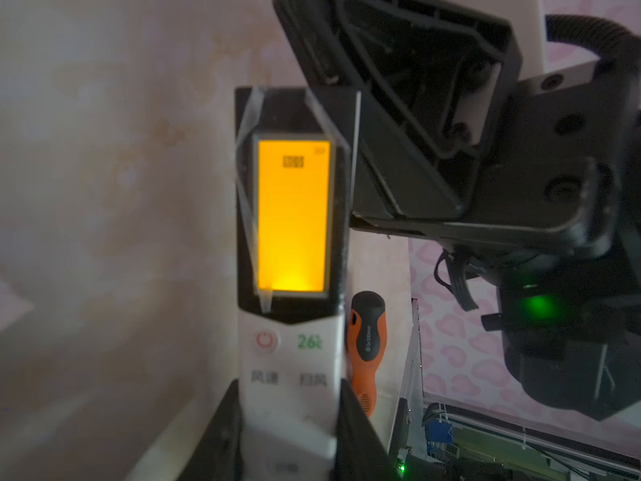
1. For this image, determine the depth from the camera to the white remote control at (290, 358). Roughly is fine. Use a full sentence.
From the lens, the white remote control at (290, 358) is about 7 cm away.
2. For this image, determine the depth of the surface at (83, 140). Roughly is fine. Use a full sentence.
From the lens, the surface at (83, 140) is about 6 cm away.
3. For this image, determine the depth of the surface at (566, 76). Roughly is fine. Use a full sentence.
From the lens, the surface at (566, 76) is about 10 cm away.
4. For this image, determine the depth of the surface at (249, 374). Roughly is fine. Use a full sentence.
From the lens, the surface at (249, 374) is about 7 cm away.
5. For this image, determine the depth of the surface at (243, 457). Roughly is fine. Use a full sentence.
From the lens, the surface at (243, 457) is about 7 cm away.
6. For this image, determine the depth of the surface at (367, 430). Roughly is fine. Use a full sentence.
From the lens, the surface at (367, 430) is about 7 cm away.
